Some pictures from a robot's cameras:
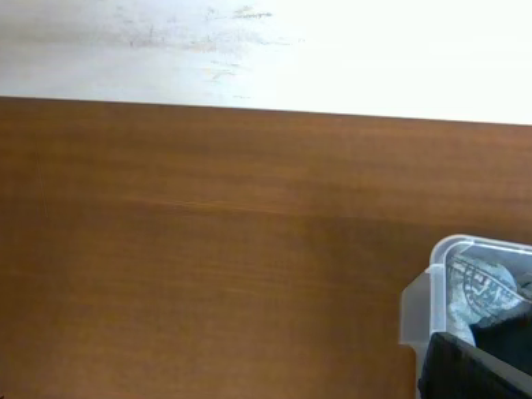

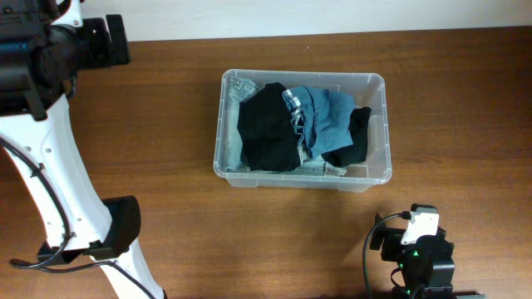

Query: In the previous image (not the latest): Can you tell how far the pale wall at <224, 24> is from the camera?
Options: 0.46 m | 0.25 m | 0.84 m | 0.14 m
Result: 0.46 m
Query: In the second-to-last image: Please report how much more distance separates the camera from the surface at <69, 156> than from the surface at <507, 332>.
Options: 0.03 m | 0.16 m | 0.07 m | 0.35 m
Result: 0.16 m
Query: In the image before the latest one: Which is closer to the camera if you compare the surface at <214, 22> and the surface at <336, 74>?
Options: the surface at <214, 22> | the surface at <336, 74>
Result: the surface at <214, 22>
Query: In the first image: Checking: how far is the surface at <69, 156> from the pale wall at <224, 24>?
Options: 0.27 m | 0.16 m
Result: 0.27 m
